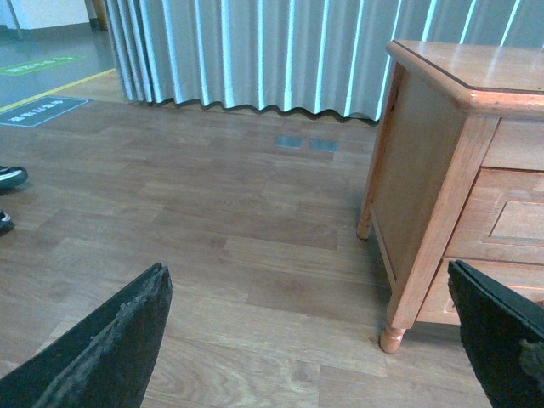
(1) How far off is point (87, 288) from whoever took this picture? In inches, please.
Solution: about 31.7 inches
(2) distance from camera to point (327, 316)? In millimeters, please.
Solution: about 756 millimeters
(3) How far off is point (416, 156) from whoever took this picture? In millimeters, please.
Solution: about 562 millimeters
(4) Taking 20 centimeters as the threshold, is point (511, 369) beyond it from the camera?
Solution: no
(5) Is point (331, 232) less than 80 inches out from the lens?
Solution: yes
